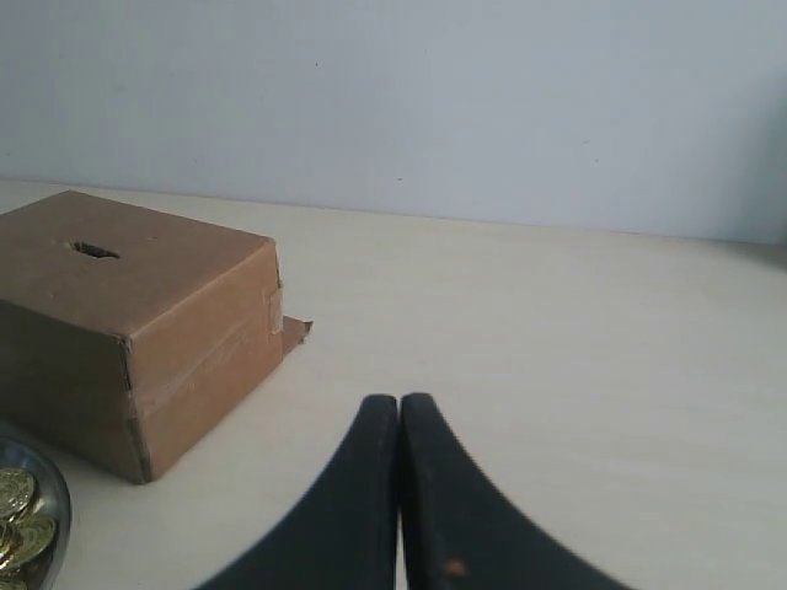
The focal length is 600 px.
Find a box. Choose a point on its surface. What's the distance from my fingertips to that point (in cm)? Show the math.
Where the fingertips would meet: at (399, 441), depth ≈ 12.0 cm
Box: at (137, 333), depth ≈ 31.6 cm
Ahead = object depth - fingertip depth = 31.6 - 12.0 = 19.6 cm
Right of the fingertips ≈ -13.3 cm
Down from the fingertips ≈ -0.1 cm
Straight-line distance = √(ahead² + right² + down²) = √(19.6² + (-13.3)² + (-0.1)²) = 23.7 cm
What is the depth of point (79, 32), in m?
0.658
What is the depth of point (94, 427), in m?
0.352
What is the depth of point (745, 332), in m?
0.514
